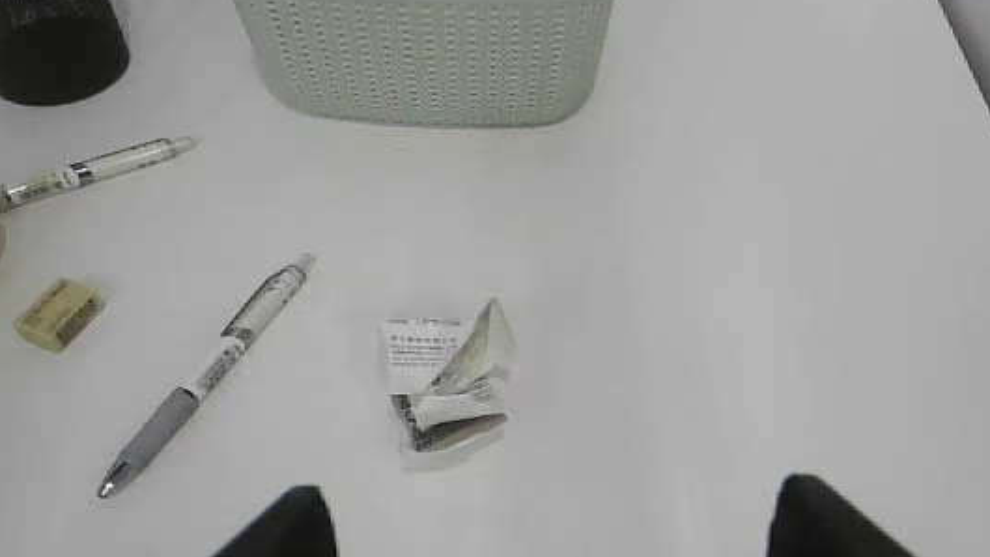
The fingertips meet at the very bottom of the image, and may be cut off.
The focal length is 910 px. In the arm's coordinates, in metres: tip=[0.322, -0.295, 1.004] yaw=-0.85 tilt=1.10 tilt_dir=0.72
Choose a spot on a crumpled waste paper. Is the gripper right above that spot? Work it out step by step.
Crumpled waste paper: pixel (443, 387)
Spot straight below the gripper: below the image
Error right in the image ~ -0.043 m
Error up in the image ~ 0.180 m
Image right, in the arm's axes = (cos(yaw), sin(yaw)) = (cos(-0.85), sin(-0.85)) = (0.660, -0.751)
Image up, in the arm's axes = (-sin(yaw), cos(yaw)) = (0.751, 0.660)
Move = error right * image right + error up * image up = -0.043 * (0.660, -0.751) + 0.180 * (0.751, 0.660) = (0.107, 0.151) m
New position = tip + move = (0.322, -0.295) + (0.107, 0.151) = (0.429, -0.144) m
Distance to move = sqrt(0.107**2 + 0.151**2) = 0.185 m
Lined up (within 0.02 m)? 0.185 >= 0.02, so no
